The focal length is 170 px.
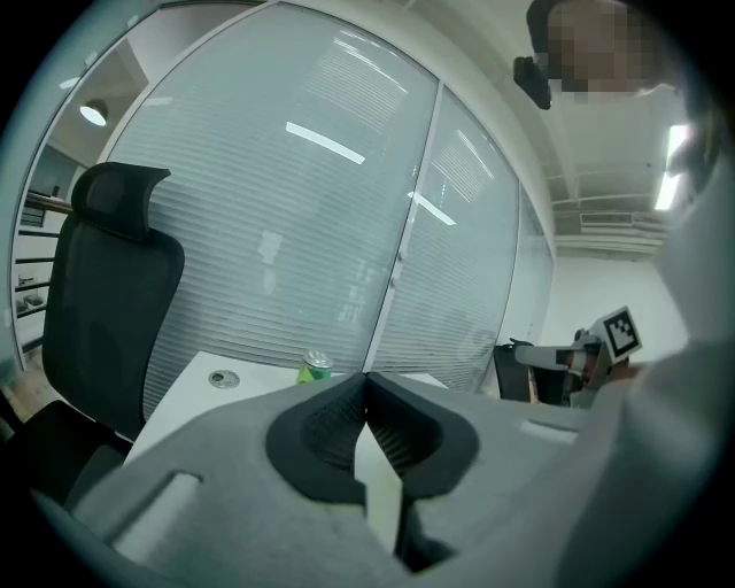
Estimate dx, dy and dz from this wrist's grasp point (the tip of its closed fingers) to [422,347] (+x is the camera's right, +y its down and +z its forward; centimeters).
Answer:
(23.0, 19.9, 62.1)

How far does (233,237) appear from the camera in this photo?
1.247ft

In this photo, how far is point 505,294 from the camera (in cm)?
109.7

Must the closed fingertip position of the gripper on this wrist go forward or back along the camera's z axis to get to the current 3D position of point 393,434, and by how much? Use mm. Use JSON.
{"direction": "back", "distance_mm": 34}

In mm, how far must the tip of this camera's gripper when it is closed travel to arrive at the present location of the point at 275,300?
438

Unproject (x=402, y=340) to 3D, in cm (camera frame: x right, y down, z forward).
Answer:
(13.6, 19.9, 67.0)

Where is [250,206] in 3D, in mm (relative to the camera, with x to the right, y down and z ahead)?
(-316, -228, 387)

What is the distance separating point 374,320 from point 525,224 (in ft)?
5.613

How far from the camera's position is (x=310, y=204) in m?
0.459

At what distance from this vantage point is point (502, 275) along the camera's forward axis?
3.378ft

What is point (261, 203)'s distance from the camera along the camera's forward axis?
0.399m

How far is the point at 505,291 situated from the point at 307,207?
1.374 metres

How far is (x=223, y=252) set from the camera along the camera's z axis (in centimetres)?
37.3

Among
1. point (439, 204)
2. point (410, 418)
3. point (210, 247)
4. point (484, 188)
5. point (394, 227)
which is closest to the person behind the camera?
point (410, 418)

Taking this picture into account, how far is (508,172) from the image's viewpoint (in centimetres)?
100.7

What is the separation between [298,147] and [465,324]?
106.9 cm

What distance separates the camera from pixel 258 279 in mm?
426

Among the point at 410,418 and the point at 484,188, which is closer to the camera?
the point at 410,418

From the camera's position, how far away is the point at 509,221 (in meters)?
1.031

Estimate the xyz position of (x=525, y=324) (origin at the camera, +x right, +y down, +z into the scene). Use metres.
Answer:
(1.700, 0.367, 1.483)

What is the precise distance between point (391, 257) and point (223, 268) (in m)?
0.517

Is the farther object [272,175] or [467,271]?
[467,271]

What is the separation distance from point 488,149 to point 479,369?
1.558 meters

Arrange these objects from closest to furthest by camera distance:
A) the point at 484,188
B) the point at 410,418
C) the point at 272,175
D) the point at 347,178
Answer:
the point at 410,418
the point at 272,175
the point at 347,178
the point at 484,188

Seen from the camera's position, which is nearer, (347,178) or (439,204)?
(347,178)

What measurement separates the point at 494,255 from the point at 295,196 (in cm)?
112.1

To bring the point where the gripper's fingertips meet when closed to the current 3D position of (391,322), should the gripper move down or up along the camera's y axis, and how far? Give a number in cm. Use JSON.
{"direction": "down", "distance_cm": 6.3}
